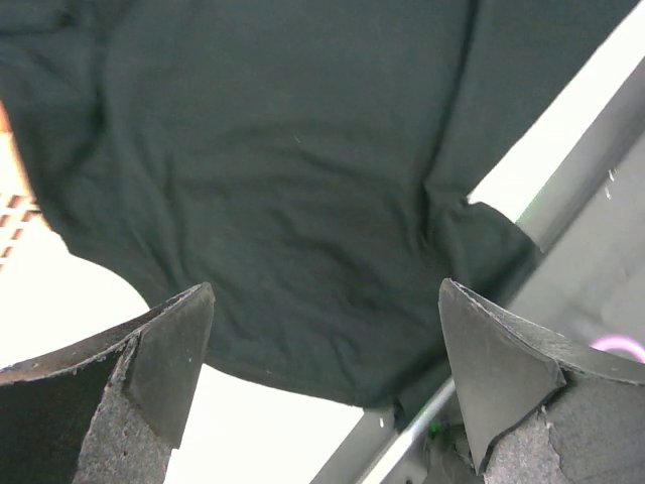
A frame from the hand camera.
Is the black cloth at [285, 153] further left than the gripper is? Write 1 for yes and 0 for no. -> 1
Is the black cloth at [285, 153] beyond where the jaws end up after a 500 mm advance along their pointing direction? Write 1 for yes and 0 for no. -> 0
